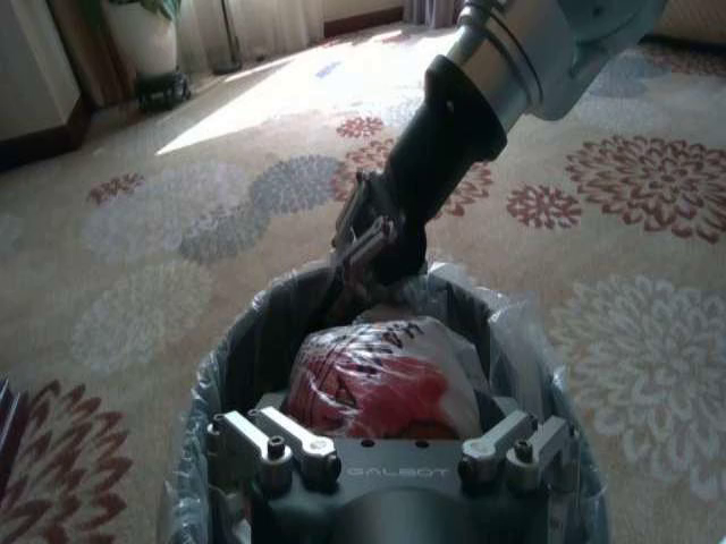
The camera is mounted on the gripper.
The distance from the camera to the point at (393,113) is 1734mm.
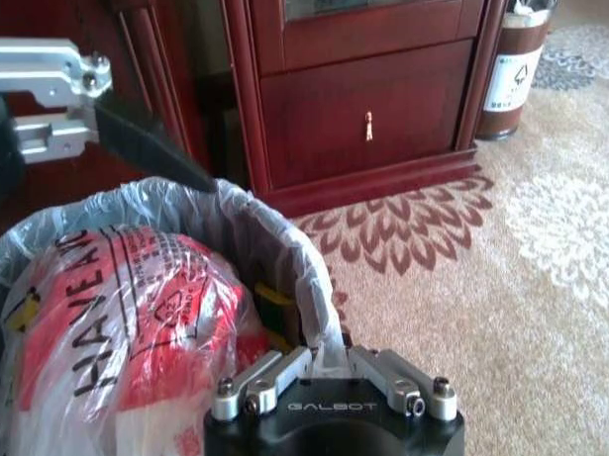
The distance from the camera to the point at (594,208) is 766mm.
